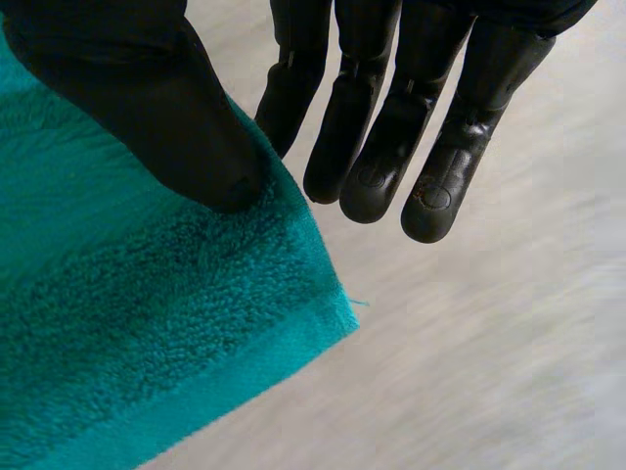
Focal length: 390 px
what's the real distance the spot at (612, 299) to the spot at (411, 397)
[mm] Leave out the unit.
326
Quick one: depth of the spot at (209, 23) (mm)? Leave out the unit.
542
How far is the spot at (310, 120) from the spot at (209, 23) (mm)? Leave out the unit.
199
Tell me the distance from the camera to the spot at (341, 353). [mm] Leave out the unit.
540
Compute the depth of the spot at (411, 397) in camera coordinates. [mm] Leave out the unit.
541
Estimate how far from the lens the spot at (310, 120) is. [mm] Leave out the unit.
549
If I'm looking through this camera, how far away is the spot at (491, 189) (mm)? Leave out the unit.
553
